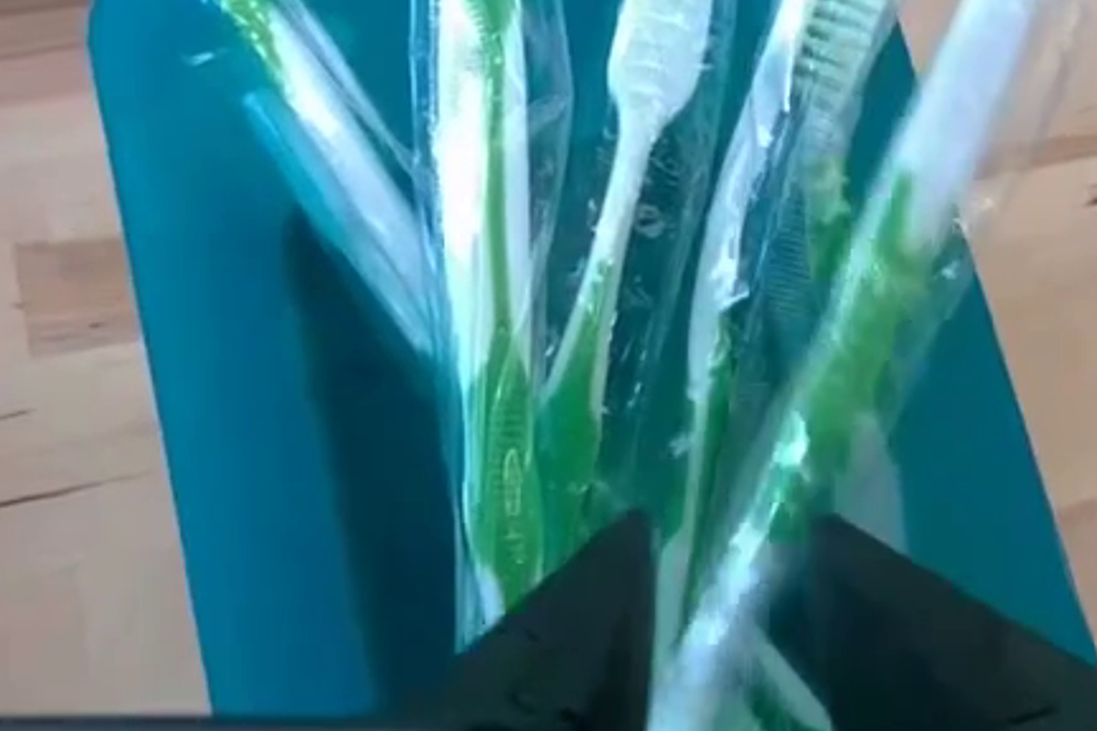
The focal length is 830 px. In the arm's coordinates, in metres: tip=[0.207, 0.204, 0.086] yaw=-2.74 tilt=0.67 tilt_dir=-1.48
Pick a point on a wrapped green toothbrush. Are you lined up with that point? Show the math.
Wrapped green toothbrush: pixel (763, 587)
Spot straight below the gripper: (728, 560)
Error right in the image ≈ 0.005 m
Error up in the image ≈ -0.003 m
Image right, in the arm's axes = (cos(yaw), sin(yaw)) = (cos(-2.74), sin(-2.74)) = (-0.920, -0.391)
Image up, in the arm's axes = (-sin(yaw), cos(yaw)) = (0.391, -0.920)
Move = error right × image right + error up × image up = 0.005 × (-0.920, -0.391) + (-0.003) × (0.391, -0.920) = (-0.006, 0.001) m
Goal = tip + move = (0.207, 0.204) + (-0.006, 0.001) = (0.201, 0.205) m
Length of the move = √((-0.006)² + 0.001²) = 0.006 m
Lined up (within 0.02 m)? 0.006 < 0.02, so yes
